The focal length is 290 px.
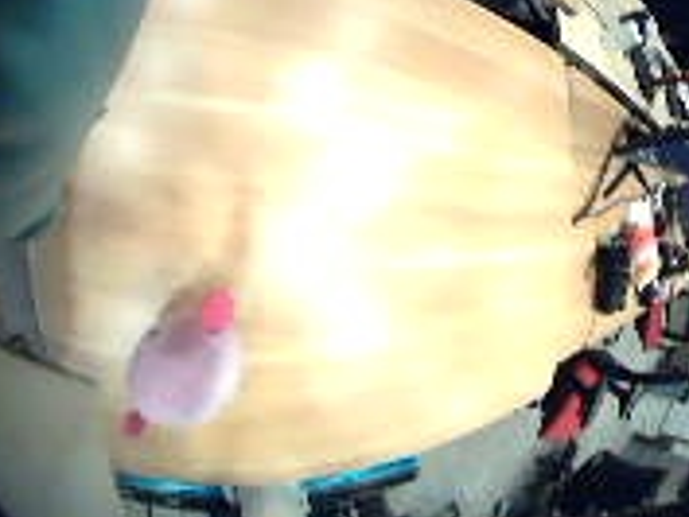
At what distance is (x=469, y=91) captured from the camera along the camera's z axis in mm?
353

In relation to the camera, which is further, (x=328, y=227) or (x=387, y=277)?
(x=387, y=277)

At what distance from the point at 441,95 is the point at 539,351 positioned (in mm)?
513

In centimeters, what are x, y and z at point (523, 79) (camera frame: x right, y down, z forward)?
(31.2, -30.3, 37.8)

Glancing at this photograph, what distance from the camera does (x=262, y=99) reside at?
288 mm

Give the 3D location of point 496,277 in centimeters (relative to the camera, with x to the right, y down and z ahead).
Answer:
(23.3, 4.1, 42.6)

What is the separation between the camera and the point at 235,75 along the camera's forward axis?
0.900 feet

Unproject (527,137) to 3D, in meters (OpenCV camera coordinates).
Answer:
(0.312, -0.193, 0.401)

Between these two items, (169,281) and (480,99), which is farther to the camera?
(480,99)

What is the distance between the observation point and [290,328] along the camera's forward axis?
0.35 meters

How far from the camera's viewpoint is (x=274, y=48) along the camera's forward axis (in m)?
0.28

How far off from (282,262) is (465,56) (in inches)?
15.39

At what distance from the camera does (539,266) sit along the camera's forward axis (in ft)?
1.50

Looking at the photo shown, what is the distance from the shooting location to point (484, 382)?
0.46 metres

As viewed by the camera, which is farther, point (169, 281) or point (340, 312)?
point (340, 312)

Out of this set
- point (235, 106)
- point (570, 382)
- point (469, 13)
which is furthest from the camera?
point (570, 382)

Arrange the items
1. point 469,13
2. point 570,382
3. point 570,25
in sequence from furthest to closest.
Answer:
1. point 570,382
2. point 570,25
3. point 469,13

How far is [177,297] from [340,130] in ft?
0.85

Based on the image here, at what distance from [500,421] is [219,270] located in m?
1.97

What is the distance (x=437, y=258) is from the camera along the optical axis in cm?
38.8

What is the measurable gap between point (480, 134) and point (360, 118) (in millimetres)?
195

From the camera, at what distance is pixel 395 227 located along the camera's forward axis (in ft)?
1.18

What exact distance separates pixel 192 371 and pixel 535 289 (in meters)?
0.51
